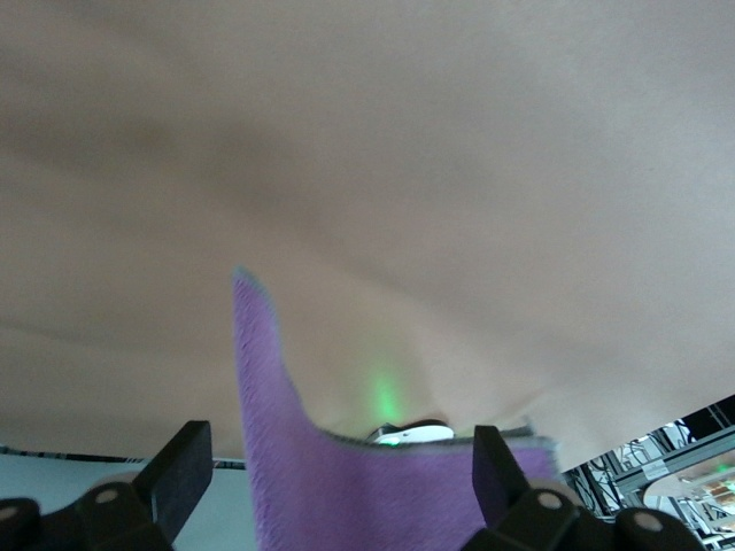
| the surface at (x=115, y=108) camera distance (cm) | 30.3 |
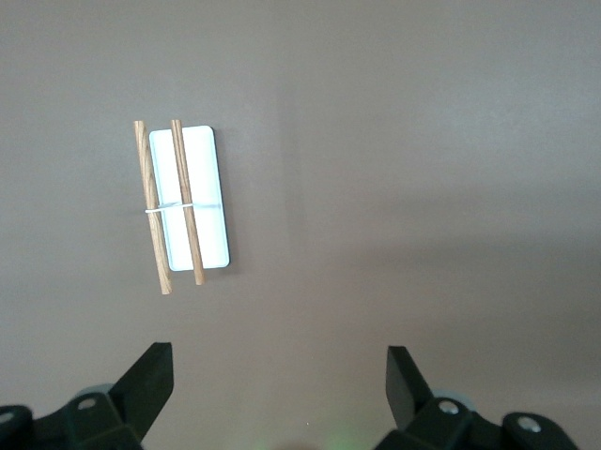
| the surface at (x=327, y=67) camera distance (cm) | 58.5 |
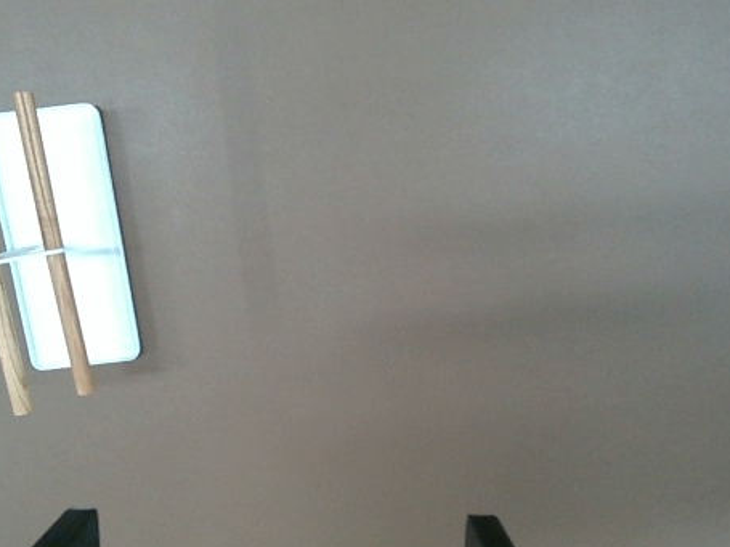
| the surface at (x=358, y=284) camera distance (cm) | 60.9 |
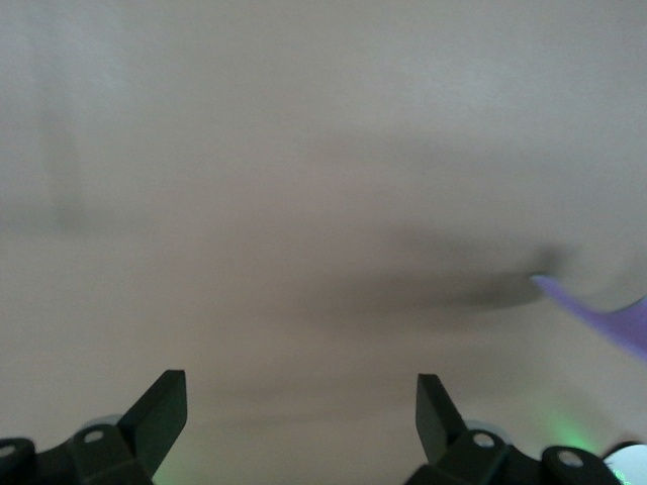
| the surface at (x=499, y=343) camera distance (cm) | 64.7 |
